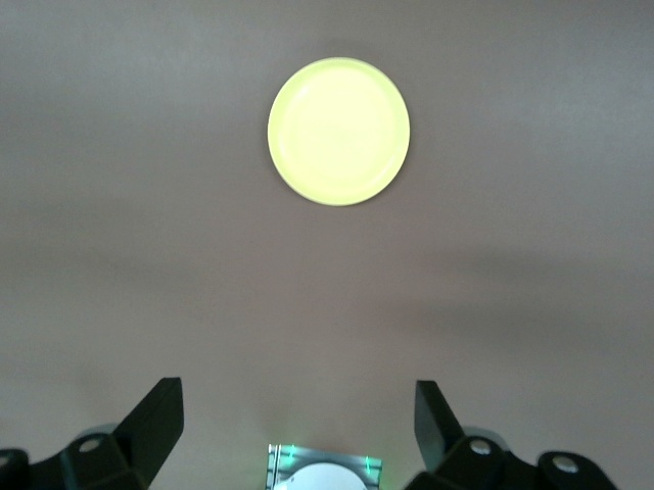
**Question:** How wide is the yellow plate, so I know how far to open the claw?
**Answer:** 18.3 centimeters

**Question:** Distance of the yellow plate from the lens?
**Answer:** 51.7 centimeters

